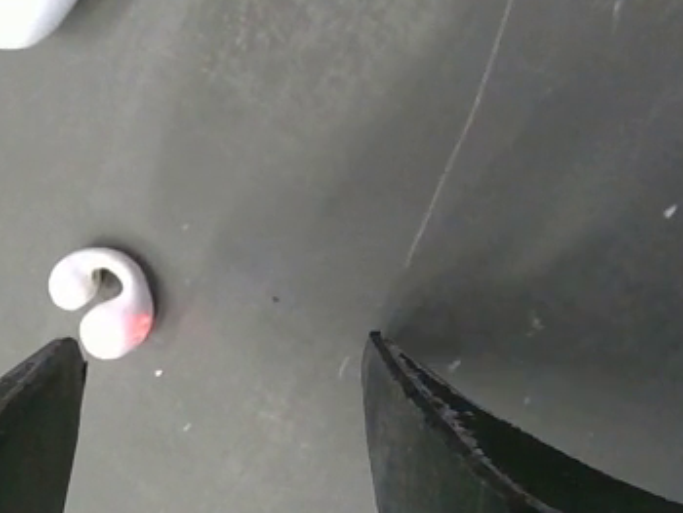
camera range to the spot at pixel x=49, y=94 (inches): 6.7
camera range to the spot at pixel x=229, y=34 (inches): 5.7
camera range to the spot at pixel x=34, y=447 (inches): 4.2
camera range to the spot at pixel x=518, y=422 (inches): 5.9
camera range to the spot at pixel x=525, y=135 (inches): 5.0
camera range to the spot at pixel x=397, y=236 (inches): 5.7
